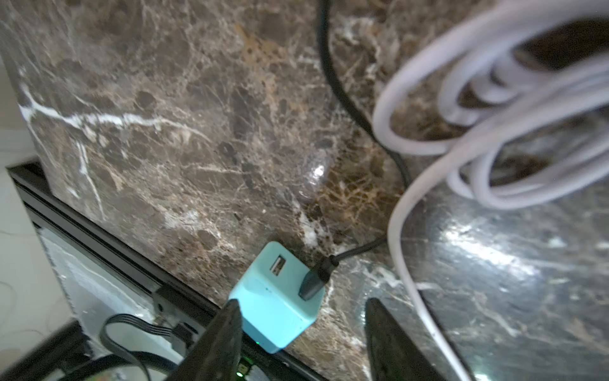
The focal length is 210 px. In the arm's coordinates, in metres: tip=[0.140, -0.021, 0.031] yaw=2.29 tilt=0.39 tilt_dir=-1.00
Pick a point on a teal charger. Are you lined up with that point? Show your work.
Teal charger: at (278, 315)
Where the gripper would land: (304, 304)
Gap right in the image ≈ -0.012 m
Gap up in the image ≈ -0.007 m
Image right, in the arm's axes = (cos(yaw), sin(yaw)) = (cos(2.29), sin(2.29)) = (-0.659, 0.752)
Image up, in the arm's axes = (-sin(yaw), cos(yaw)) = (-0.752, -0.659)
Move = gap right × image right + gap up × image up = -0.012 × (-0.659, 0.752) + (-0.007) × (-0.752, -0.659) = (0.013, -0.004) m
Target = tip + move = (0.140, -0.021) + (0.013, -0.004) = (0.153, -0.025) m
Length of the move = √(0.013² + (-0.004)²) = 0.014 m
Lined up (within 0.02 m)? 0.014 < 0.02, so yes
